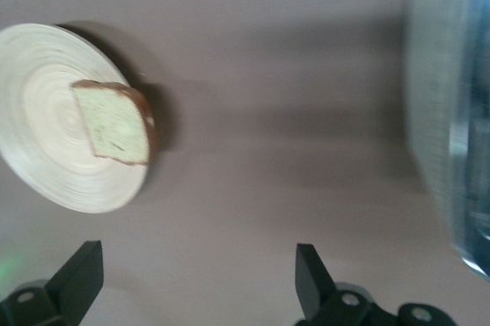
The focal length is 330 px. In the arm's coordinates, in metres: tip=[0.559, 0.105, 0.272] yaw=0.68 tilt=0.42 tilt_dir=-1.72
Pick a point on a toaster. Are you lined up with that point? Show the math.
Toaster: pixel (451, 120)
Where the gripper would land: (282, 97)
Offset right in the image ≈ 0.124 m
Offset up in the image ≈ 0.048 m (measured parallel to the ground, though from here the point appears below the landing spot)
Image right, in the arm's axes = (cos(yaw), sin(yaw)) = (cos(0.68), sin(0.68)) = (0.778, 0.629)
Image up, in the arm's axes = (-sin(yaw), cos(yaw)) = (-0.629, 0.778)
Move = offset right × image right + offset up × image up = 0.124 × (0.778, 0.629) + 0.048 × (-0.629, 0.778) = (0.066, 0.115) m
New position = tip + move = (0.559, 0.105) + (0.066, 0.115) = (0.625, 0.220) m
Distance to move = √(0.066² + 0.115²) = 0.133 m
Lined up (within 0.02 m)? 0.133 ≥ 0.02, so no
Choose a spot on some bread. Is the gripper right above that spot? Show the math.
Bread: pixel (115, 126)
Where the gripper would land: (282, 97)
Offset right in the image ≈ -0.211 m
Offset up in the image ≈ -0.043 m
Image right, in the arm's axes = (cos(yaw), sin(yaw)) = (cos(0.68), sin(0.68)) = (0.778, 0.629)
Image up, in the arm's axes = (-sin(yaw), cos(yaw)) = (-0.629, 0.778)
Move = offset right × image right + offset up × image up = -0.211 × (0.778, 0.629) + (-0.043) × (-0.629, 0.778) = (-0.137, -0.166) m
New position = tip + move = (0.559, 0.105) + (-0.137, -0.166) = (0.422, -0.061) m
Distance to move = √((-0.137)² + (-0.166)²) = 0.215 m
Lined up (within 0.02 m)? 0.215 ≥ 0.02, so no
